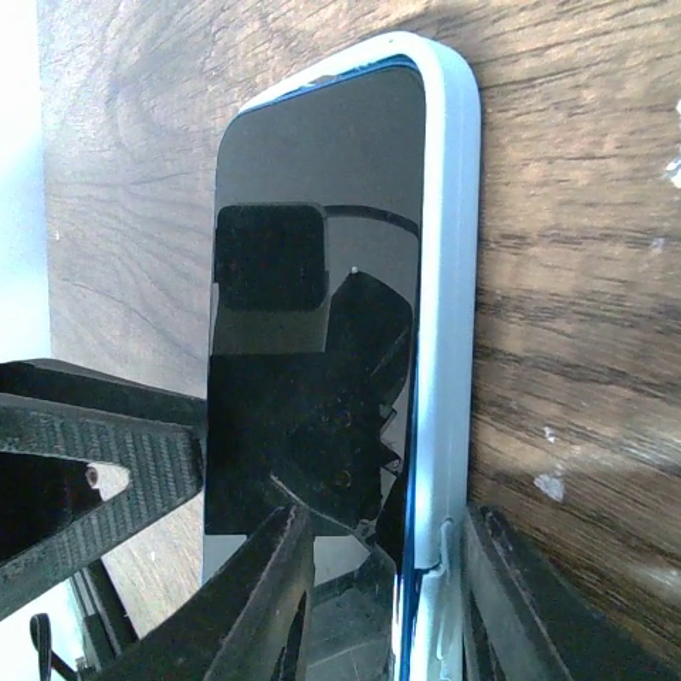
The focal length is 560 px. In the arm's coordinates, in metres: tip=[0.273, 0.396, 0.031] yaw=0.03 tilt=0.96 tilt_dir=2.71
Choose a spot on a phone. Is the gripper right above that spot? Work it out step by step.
Phone: at (348, 180)
Spot straight below the gripper: (388, 540)
Gap right in the picture ≈ -0.011 m
Gap up in the picture ≈ 0.063 m
Picture right, in the arm's axes = (cos(yaw), sin(yaw)) = (cos(0.03), sin(0.03)) = (1.000, 0.030)
Picture up, in the arm's axes = (-sin(yaw), cos(yaw)) = (-0.030, 1.000)
Move = gap right · picture right + gap up · picture up = -0.011 · (1.000, 0.030) + 0.063 · (-0.030, 1.000) = (-0.013, 0.063) m
Goal = tip + move = (0.273, 0.396) + (-0.013, 0.063) = (0.260, 0.459) m
Distance to move = √((-0.013)² + 0.063²) = 0.064 m
Lined up (within 0.02 m)? 0.064 ≥ 0.02, so no
